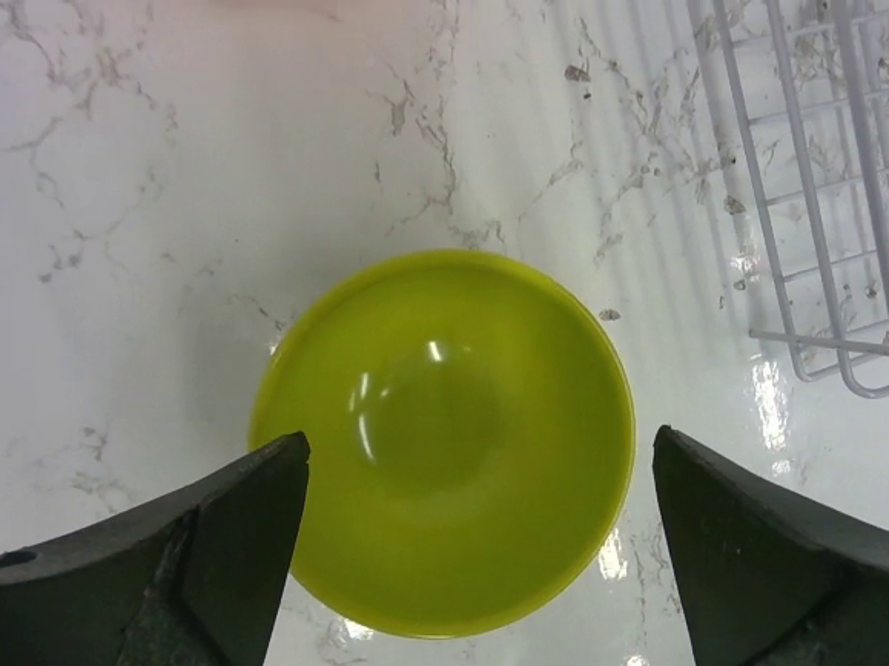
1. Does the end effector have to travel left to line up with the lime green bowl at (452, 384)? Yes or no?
Yes
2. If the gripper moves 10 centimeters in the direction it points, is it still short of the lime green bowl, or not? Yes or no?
No
